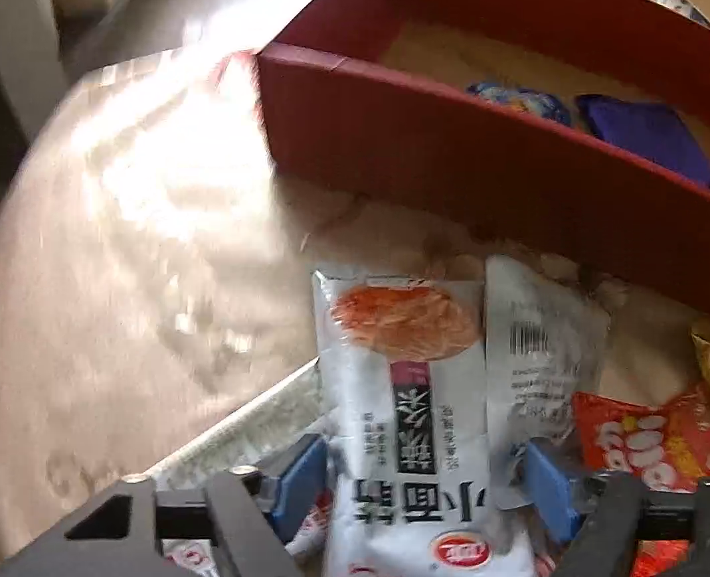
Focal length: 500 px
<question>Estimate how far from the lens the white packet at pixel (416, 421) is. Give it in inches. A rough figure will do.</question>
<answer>6 in</answer>
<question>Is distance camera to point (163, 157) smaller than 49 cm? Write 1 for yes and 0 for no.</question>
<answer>1</answer>
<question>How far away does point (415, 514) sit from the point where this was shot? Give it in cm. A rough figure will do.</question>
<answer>13 cm</answer>
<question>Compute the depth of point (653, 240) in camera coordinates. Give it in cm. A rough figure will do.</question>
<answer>18 cm</answer>
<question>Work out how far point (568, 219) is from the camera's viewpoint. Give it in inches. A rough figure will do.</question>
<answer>8 in</answer>
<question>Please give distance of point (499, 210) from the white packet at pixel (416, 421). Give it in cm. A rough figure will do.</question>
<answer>11 cm</answer>
